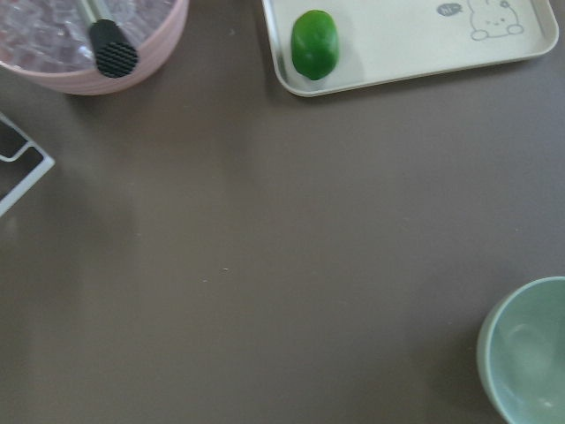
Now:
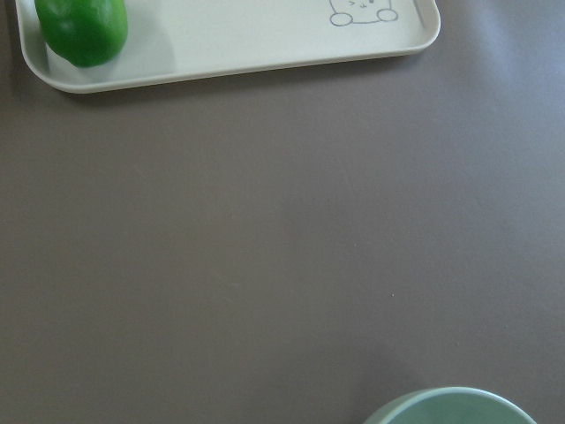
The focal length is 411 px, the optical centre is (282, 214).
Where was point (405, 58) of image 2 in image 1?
[529, 61]
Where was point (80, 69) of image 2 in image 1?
[311, 81]
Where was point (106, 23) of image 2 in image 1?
[332, 52]
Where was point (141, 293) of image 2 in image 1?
[350, 221]
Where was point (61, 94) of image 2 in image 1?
[295, 97]
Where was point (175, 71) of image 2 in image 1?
[365, 80]
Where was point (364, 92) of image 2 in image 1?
[496, 88]
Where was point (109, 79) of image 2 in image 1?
[324, 87]
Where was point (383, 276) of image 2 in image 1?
[511, 218]
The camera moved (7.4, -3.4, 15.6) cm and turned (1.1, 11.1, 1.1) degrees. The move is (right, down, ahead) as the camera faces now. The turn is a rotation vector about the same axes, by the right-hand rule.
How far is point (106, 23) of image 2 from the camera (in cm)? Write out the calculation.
Same point in image 1: (332, 52)
Lens distortion: small
With the camera's turn undone = (332, 52) rotated by (-1.1, -11.1, -1.1) degrees = (249, 62)
Shift in x = 249 - 106 = 143 px
Pixels from centre = 249 - 282 = -33 px
Depth = (focal length * move right - pixels from centre * move ahead) / shift = (411 * 7.4 - (-33) * 15.6) / 143 = (3041.4 - (-514.8)) / 143 = 3556.2 / 143 = 24.9 cm
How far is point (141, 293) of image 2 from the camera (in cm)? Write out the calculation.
Same point in image 1: (350, 221)
Lens distortion: small
With the camera's turn undone = (350, 221) rotated by (-1.1, -11.1, -1.1) degrees = (270, 228)
Shift in x = 270 - 141 = 129 px
Pixels from centre = 270 - 282 = -12 px
Depth = (focal length * move right - pixels from centre * move ahead) / shift = (411 * 7.4 - (-12) * 15.6) / 129 = (3041.4 - (-187.2)) / 129 = 3228.6 / 129 = 25.0 cm
